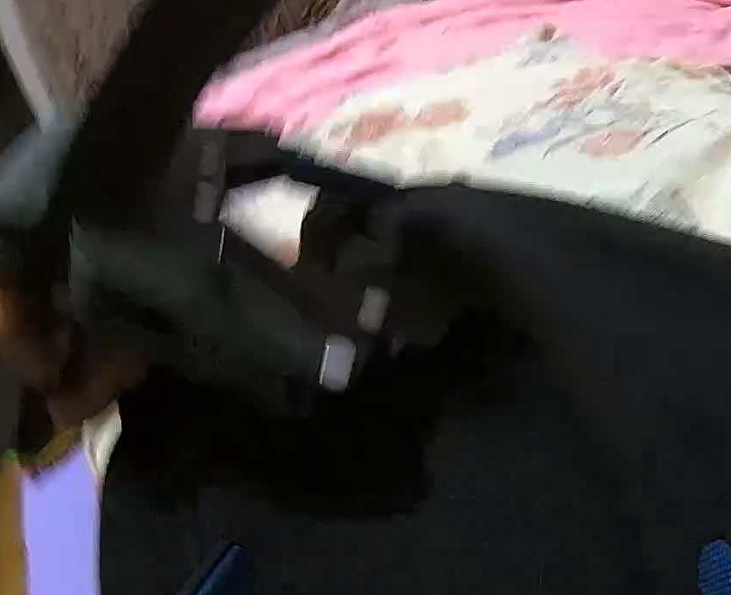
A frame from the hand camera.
Query: Distance, the spot at 637,465 to the spot at 132,145, in cm? Answer in a sentence.
Result: I'd say 14.8 centimeters.
Query: How far back from the lens is the spot at 191,232, in cm? Tell me briefly.
Result: About 13.6 centimeters from the camera.
Query: Can you tell how far the spot at 361,160 is from the camera, in cm? Tell me briefly.
Result: About 49.3 centimeters.
Query: Camera distance of the spot at 622,49, in cm? Tell me briefly.
Result: Approximately 74.2 centimeters.
Query: What's the distance to the spot at 316,114 from the camera position, in cm? Answer in a sentence.
Result: The camera is 82.5 centimeters from the spot at 316,114.
Query: What depth does the camera see the spot at 352,337 at, in cm? Tell me briefly.
Result: Looks like 13.0 centimeters.
